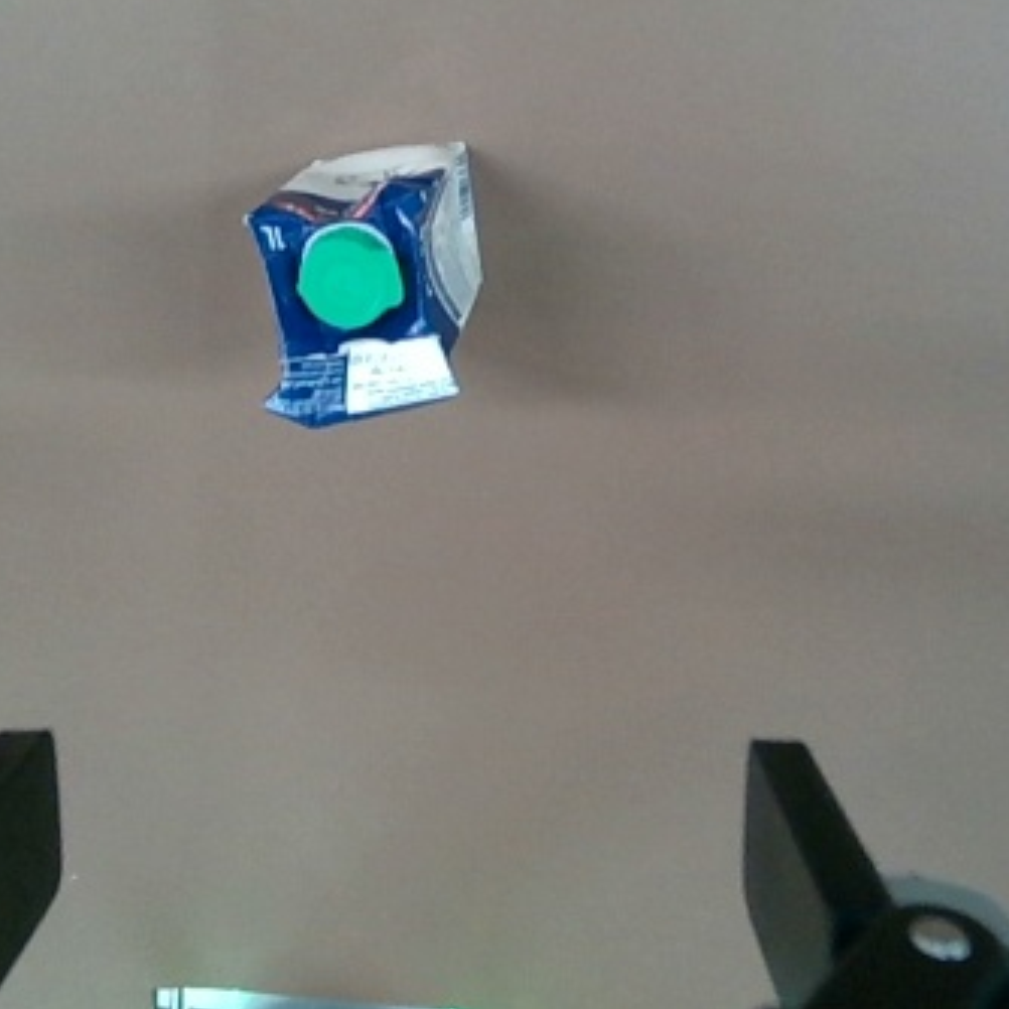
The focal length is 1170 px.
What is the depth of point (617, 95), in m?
0.554
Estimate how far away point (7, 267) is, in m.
0.580
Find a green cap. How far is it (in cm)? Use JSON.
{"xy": [351, 279], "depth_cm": 40.5}
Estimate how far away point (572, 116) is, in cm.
55.7
